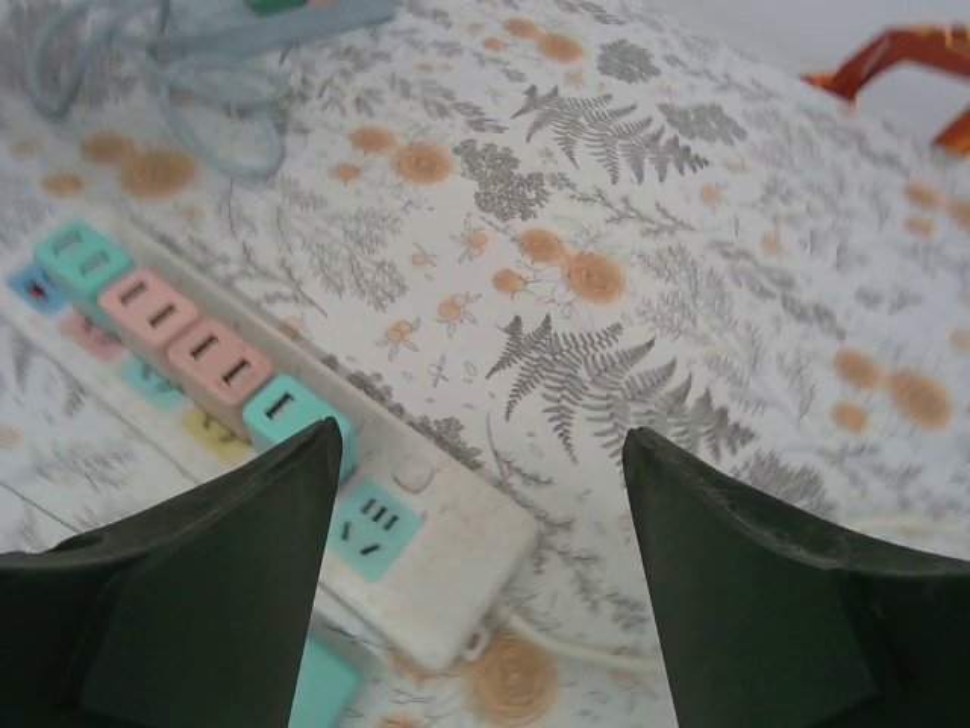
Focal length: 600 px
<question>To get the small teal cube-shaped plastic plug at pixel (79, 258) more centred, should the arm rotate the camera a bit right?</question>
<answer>No.</answer>
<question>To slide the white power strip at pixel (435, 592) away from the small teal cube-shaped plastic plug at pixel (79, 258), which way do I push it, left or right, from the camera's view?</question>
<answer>Right.</answer>
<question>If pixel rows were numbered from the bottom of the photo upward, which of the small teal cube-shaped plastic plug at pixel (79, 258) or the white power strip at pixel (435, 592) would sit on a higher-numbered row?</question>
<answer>The small teal cube-shaped plastic plug.</answer>
